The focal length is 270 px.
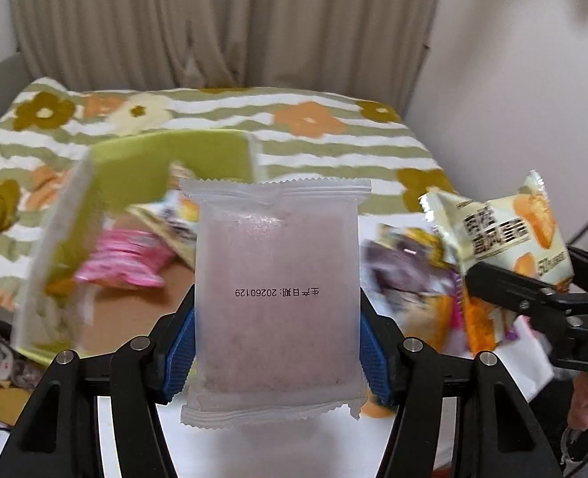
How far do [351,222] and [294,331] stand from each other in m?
0.049

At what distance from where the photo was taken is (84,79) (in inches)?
36.91

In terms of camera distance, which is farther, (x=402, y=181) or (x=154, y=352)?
(x=402, y=181)

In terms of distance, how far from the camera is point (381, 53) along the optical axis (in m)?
1.132

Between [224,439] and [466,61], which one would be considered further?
[466,61]

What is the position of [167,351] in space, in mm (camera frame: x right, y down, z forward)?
(-41, 38, 78)

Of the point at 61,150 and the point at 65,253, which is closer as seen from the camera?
the point at 65,253

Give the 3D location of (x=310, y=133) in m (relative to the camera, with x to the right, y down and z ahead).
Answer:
(0.063, -0.390, 0.959)

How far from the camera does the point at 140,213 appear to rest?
0.297m

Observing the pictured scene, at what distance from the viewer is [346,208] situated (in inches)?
4.41

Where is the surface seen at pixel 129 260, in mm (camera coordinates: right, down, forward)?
(-189, 27, 274)

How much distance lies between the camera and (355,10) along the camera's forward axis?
943mm

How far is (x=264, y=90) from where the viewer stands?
3.550 ft

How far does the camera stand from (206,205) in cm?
10.6

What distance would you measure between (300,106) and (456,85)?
72.8cm

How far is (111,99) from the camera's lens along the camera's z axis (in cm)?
91.9

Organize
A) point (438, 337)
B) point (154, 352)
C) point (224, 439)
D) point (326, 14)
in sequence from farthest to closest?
1. point (326, 14)
2. point (438, 337)
3. point (224, 439)
4. point (154, 352)

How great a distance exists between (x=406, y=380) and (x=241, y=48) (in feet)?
4.464

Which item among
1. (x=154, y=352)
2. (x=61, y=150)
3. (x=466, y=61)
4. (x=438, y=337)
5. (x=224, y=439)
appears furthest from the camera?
(x=466, y=61)

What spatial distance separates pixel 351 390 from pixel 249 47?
1.384 m

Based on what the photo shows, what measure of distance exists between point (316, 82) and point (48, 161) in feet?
4.237

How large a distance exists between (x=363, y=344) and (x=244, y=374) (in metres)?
0.047

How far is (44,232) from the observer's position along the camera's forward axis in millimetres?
214
